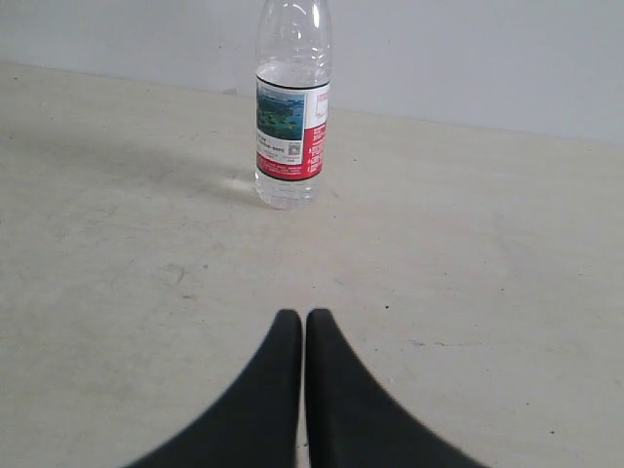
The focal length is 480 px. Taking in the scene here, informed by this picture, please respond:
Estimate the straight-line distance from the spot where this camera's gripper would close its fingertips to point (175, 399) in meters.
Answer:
0.206

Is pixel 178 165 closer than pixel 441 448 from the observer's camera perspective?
No

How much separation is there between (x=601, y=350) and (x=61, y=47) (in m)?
0.754

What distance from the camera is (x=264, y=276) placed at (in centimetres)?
38.6

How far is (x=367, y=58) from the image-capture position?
24.71 inches

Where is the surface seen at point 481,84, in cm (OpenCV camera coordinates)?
(21.8, -16.6, 61.9)

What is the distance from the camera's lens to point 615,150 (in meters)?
0.629

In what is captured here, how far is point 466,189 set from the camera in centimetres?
52.0

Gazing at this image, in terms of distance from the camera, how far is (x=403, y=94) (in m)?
0.645

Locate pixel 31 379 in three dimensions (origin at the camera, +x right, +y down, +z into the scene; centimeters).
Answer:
(-17.1, 10.1, 29.7)

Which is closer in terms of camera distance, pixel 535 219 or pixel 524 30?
pixel 535 219

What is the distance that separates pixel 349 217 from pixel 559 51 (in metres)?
0.347

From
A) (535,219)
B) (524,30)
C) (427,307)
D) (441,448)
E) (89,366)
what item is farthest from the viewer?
(524,30)

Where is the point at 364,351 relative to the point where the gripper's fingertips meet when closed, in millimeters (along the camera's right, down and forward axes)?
(37, 63, 211)

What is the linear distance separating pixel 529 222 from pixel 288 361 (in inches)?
17.53

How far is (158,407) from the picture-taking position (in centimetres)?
28.8

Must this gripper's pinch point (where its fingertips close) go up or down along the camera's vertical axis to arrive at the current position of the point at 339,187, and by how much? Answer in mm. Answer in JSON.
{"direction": "up", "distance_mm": 60}

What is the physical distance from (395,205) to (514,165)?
0.187 metres

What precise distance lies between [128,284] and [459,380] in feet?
0.818

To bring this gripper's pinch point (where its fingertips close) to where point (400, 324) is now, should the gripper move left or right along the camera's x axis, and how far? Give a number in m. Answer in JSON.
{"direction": "right", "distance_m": 0.066}

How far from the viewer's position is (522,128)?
64.3 cm

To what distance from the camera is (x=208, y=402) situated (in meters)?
0.293

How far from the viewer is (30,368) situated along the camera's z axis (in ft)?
0.998

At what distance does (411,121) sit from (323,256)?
1.065 ft

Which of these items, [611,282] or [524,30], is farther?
[524,30]

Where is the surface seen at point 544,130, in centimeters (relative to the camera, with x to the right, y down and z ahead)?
(30.9, -11.1, 64.0)

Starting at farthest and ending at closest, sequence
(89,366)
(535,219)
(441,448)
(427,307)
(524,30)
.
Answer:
1. (524,30)
2. (535,219)
3. (427,307)
4. (89,366)
5. (441,448)
